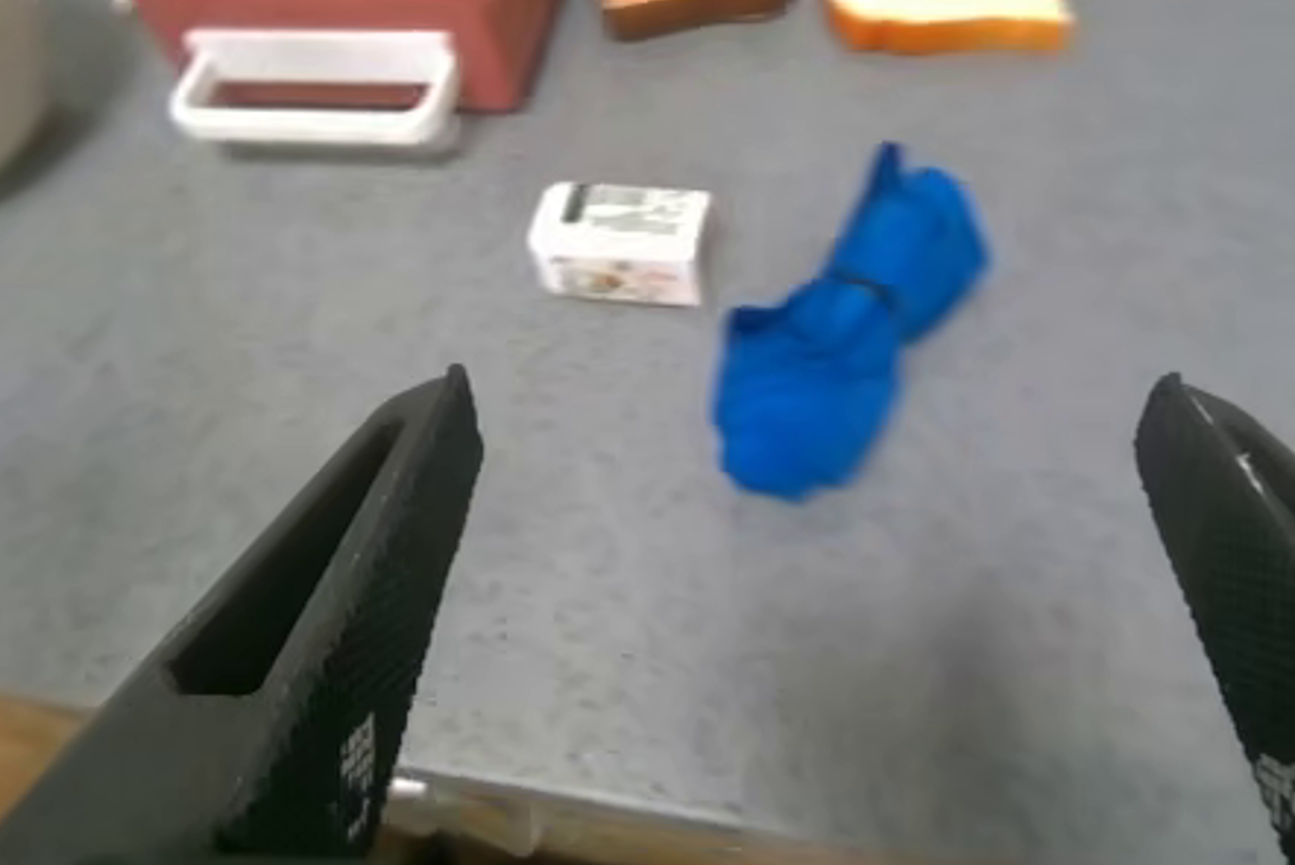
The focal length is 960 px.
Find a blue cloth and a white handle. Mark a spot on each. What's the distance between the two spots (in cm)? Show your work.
Blue cloth: at (810, 353), depth: about 38.0 cm
White handle: at (294, 57), depth: about 51.1 cm
Gap in the image plane: about 31.9 cm
Depth gap = 51.1 - 38.0 = 13.1 cm
Distance = sqrt(gap in the image plane^2 + depth gap^2) = sqrt(31.9^2 + 13.1^2) = 34.5 cm
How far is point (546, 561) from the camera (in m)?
0.403
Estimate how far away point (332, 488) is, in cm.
9.5
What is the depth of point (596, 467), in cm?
42.3
